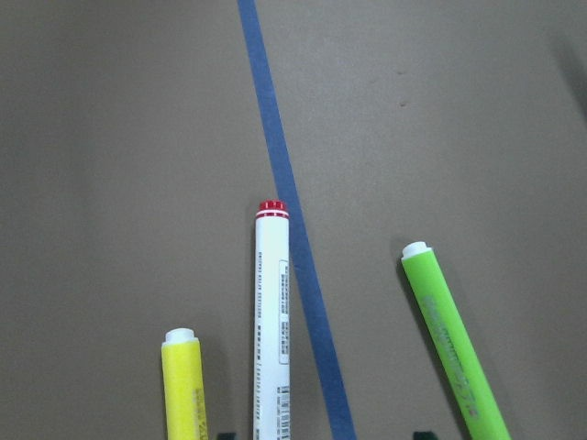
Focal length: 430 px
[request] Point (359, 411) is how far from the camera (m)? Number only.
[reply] 0.190
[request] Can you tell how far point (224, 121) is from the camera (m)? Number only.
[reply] 0.227
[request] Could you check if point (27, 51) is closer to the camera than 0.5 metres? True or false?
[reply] True
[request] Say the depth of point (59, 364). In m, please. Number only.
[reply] 0.185
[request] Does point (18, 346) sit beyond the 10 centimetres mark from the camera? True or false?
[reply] True
